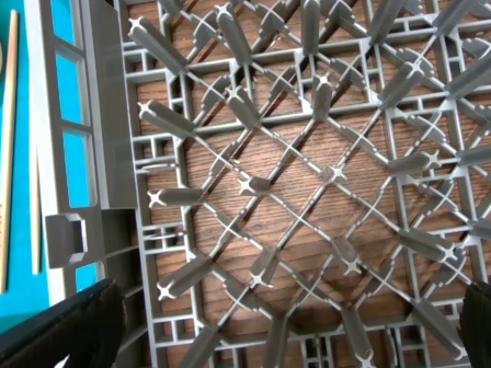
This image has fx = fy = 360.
Input: Lateral offset direction of the wooden chopstick at (11, 67) relative to the TCP: left or right? Reply in plain English.
Output: To reach the wooden chopstick at (11, 67), the hand has to go left.
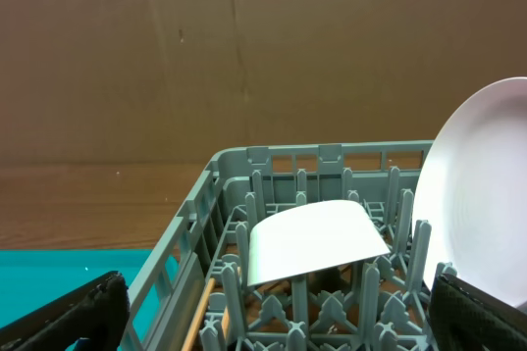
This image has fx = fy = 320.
Input: Lateral offset direction of the grey dish rack at (203, 237) relative to the TCP: left or right? Reply in plain English.
Output: To reach the grey dish rack at (203, 237), the hand has to go left.
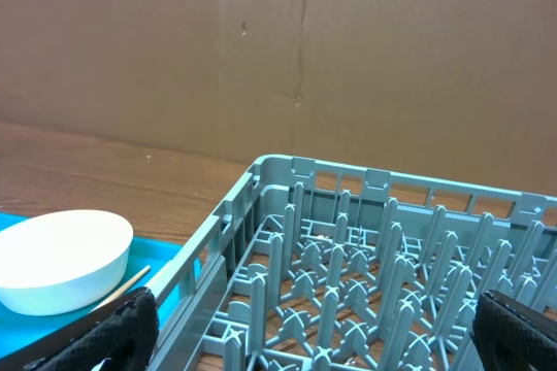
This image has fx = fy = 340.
Input: Lateral offset direction of the white bowl at (57, 256) relative to the TCP: left or right? Reply in plain English.
Output: To reach the white bowl at (57, 256), the hand has to go left.
